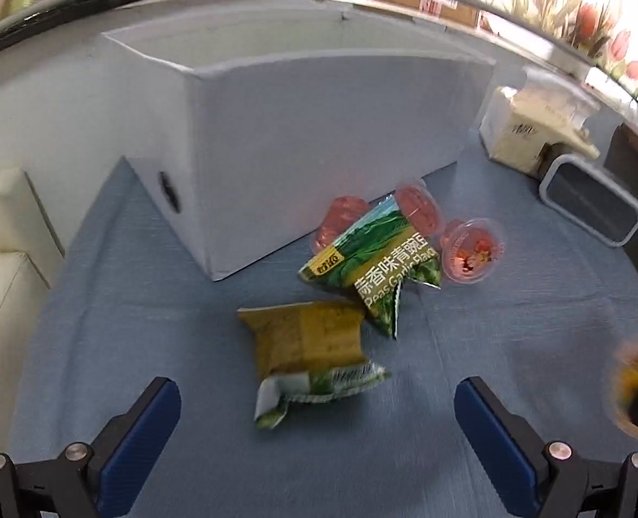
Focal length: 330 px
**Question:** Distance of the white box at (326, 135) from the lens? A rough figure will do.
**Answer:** That's 7 inches.

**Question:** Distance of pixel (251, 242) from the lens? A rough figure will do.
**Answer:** That's 7 inches.

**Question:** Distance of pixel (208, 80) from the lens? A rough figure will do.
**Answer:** That's 4 inches.

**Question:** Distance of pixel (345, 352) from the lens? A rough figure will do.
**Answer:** That's 6 inches.

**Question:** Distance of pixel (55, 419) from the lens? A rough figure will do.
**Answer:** That's 5 inches.

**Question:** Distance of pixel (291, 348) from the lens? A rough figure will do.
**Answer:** That's 6 inches.

